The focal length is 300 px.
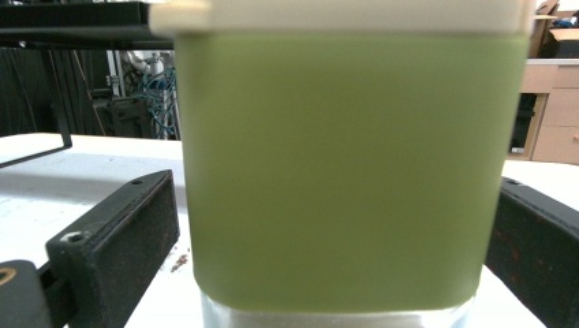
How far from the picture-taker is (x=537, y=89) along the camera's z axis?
208.7 centimetres

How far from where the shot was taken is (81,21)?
0.541 feet

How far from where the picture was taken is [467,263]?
0.045 metres

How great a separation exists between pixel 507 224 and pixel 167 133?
2382 mm

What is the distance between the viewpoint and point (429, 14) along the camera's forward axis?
3.7 cm

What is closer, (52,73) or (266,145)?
(266,145)

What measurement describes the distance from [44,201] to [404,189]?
32.8cm

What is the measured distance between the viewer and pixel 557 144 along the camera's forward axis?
2187 mm

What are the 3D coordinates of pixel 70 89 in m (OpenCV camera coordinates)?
(-0.869, -0.293, 1.169)

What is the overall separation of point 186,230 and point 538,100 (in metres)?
2.756

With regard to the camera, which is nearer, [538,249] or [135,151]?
[538,249]

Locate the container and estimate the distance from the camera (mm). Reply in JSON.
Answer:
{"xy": [342, 170], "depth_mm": 40}

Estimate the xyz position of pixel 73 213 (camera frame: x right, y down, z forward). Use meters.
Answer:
(-0.179, 0.042, 0.244)

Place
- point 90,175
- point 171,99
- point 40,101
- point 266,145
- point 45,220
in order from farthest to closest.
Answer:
point 171,99, point 40,101, point 90,175, point 45,220, point 266,145

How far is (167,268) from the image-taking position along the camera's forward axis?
0.182m

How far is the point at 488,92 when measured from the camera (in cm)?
3.8

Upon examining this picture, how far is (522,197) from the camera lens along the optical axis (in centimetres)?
7.3

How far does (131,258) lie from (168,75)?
247.6 centimetres
